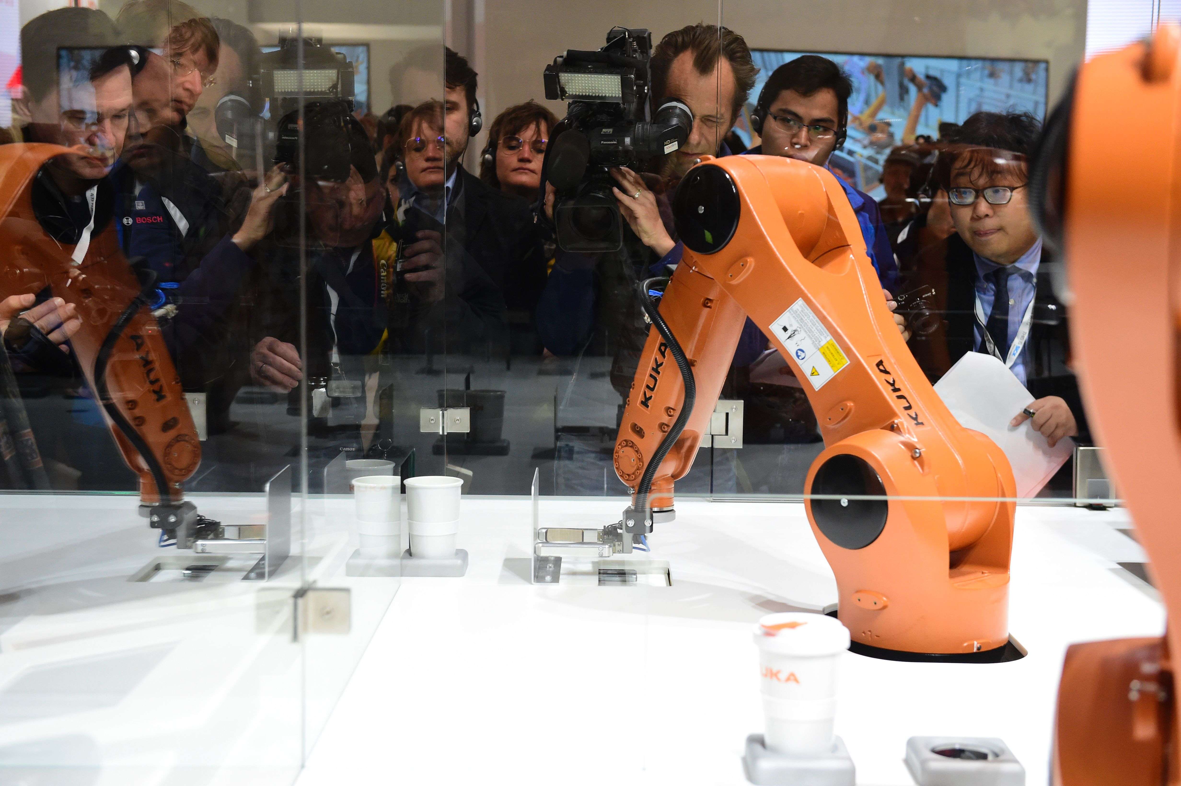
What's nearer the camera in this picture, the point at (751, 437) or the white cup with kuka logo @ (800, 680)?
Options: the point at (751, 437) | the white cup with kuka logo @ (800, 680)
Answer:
the white cup with kuka logo @ (800, 680)
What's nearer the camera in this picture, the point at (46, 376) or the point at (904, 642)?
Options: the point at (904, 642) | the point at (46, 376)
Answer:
the point at (46, 376)
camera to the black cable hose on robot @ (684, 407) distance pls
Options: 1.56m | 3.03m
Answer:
1.56m
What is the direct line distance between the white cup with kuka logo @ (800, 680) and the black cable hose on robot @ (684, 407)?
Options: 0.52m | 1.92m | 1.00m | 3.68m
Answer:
0.52m
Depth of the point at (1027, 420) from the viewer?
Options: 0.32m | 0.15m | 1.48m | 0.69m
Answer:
1.48m
